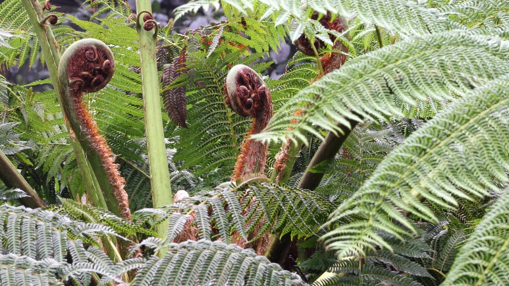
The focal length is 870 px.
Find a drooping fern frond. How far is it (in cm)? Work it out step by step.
Pixel: (322, 1)
Endpoints: (178, 7), (441, 15)
Size in the image = √((441 − 178)² + (15 − 7)²) = 263 px
Physical size ≈ 43.8 cm
Distance = focal length × physical size ÷ size in the image = 870 × 43.8 ÷ 263 = 144.9 cm
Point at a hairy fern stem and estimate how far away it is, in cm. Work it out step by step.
Pixel: (72, 86)
Endpoints: (76, 41), (114, 213)
Size in the image = √((114 − 76)² + (213 − 41)²) = 176 px
Physical size ≈ 34.3 cm
Distance = focal length × physical size ÷ size in the image = 870 × 34.3 ÷ 176 = 169.6 cm
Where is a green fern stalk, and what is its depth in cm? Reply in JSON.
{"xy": [53, 66], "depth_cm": 176.9}
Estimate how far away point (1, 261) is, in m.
1.414
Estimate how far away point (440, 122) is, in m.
1.304
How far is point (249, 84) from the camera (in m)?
1.679
